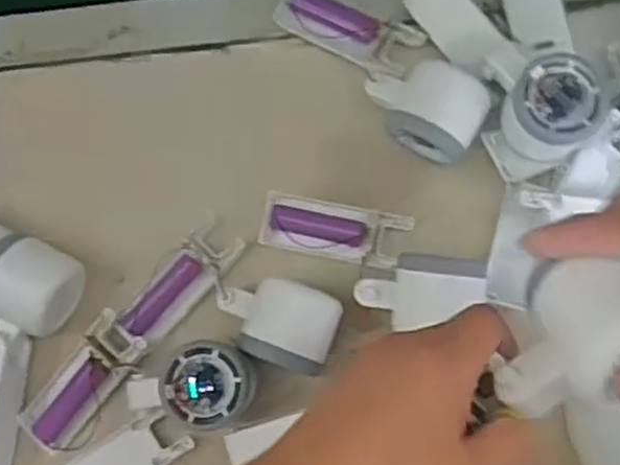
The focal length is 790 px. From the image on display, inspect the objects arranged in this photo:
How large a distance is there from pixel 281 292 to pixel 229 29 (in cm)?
20.6

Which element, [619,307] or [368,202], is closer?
[619,307]

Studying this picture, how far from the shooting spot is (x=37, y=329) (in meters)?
0.54

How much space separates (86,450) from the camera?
0.55 meters

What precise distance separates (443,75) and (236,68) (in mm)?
158

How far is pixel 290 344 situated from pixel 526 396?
219 millimetres

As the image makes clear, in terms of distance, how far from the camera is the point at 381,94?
21.16 inches

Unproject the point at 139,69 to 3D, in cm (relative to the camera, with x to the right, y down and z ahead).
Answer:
(-12.5, -12.1, 58.8)

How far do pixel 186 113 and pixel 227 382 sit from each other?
0.20m

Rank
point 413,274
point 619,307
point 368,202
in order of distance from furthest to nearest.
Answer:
1. point 368,202
2. point 413,274
3. point 619,307

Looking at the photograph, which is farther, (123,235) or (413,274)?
(123,235)

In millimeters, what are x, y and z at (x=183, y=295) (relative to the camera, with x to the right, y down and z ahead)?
(-87, 44, 554)

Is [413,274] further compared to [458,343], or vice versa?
[413,274]

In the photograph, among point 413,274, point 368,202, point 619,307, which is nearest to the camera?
point 619,307

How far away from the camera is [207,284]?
0.55 meters

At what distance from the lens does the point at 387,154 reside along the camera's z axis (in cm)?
56.5

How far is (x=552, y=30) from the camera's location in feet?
1.76

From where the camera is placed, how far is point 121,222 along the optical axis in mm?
580

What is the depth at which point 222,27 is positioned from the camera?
1.924 ft

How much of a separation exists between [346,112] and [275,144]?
58 millimetres

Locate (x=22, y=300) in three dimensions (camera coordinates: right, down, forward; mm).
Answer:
(-189, 45, 528)

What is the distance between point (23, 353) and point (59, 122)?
16.9 centimetres

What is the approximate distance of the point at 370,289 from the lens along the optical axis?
19.79 inches
